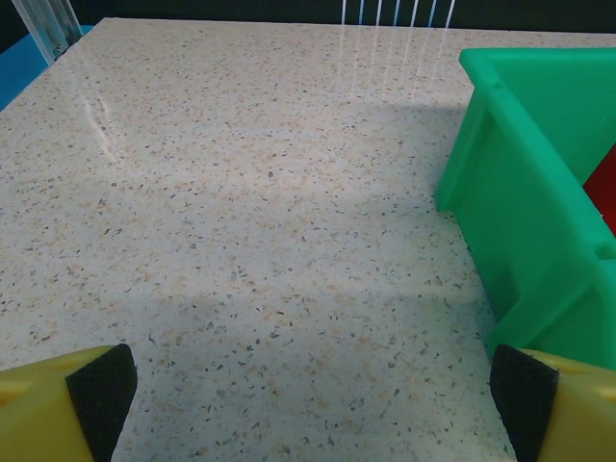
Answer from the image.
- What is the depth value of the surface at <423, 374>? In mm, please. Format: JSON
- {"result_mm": 159}
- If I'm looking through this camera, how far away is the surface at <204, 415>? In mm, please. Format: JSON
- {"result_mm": 149}
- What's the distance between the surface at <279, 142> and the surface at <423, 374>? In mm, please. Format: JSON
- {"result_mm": 176}
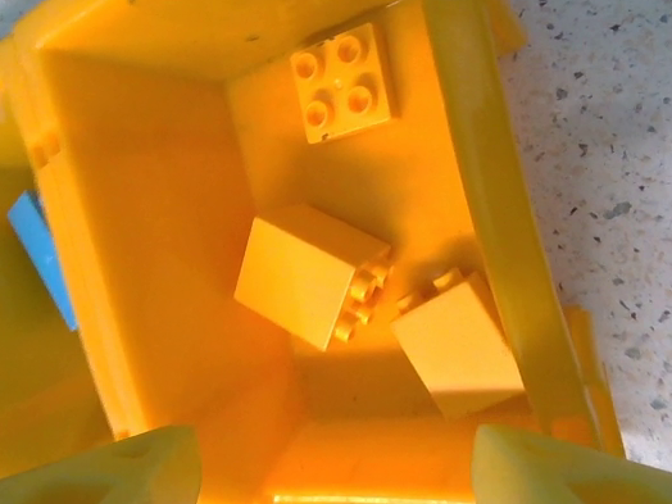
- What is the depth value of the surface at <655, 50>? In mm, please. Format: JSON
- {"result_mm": 138}
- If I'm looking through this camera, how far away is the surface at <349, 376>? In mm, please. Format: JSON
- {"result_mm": 195}
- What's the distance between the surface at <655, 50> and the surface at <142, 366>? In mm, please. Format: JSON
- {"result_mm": 168}
